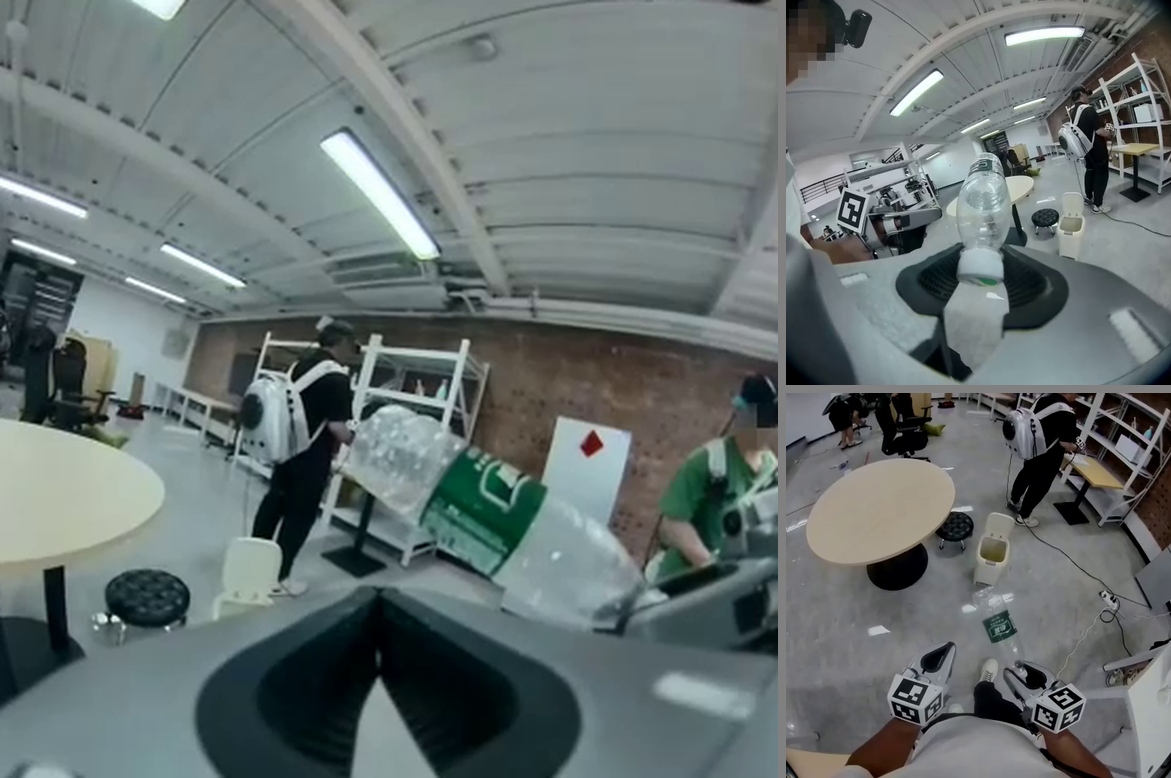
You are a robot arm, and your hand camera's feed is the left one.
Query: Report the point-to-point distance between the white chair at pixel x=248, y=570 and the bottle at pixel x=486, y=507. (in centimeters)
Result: It's about 96.9 cm.
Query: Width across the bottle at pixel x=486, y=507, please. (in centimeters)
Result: My estimate is 6.0 cm.
